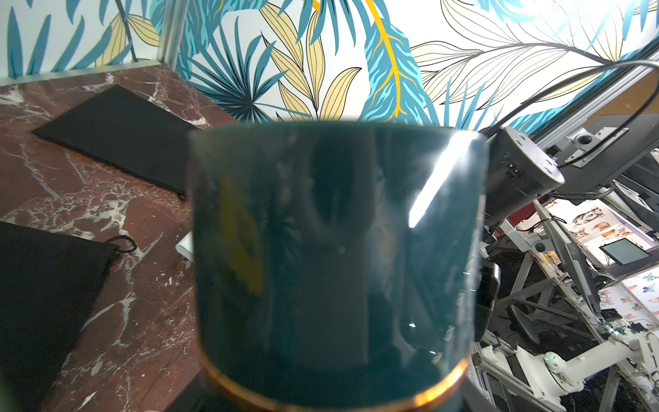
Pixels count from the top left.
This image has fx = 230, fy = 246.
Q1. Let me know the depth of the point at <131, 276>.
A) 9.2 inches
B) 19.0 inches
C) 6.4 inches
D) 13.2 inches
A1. D) 13.2 inches

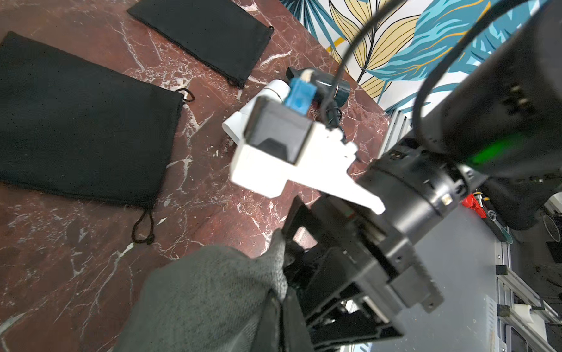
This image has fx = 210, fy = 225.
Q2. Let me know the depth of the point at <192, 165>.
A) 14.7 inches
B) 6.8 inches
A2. A) 14.7 inches

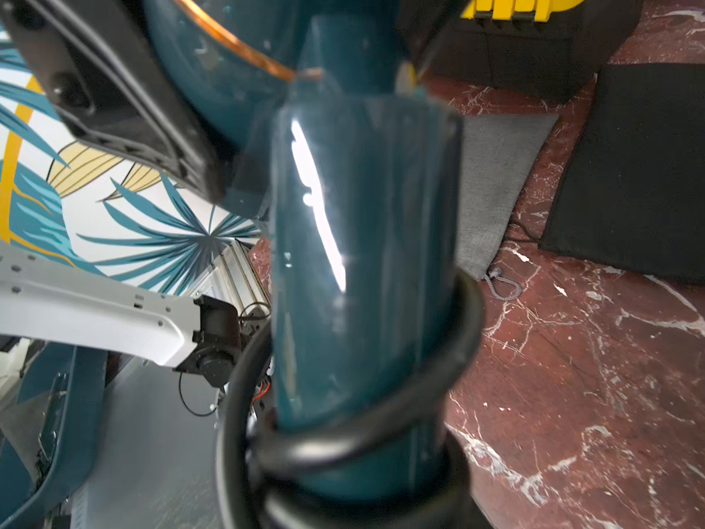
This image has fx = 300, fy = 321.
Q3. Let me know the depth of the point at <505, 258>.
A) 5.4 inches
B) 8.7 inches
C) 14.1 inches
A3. C) 14.1 inches

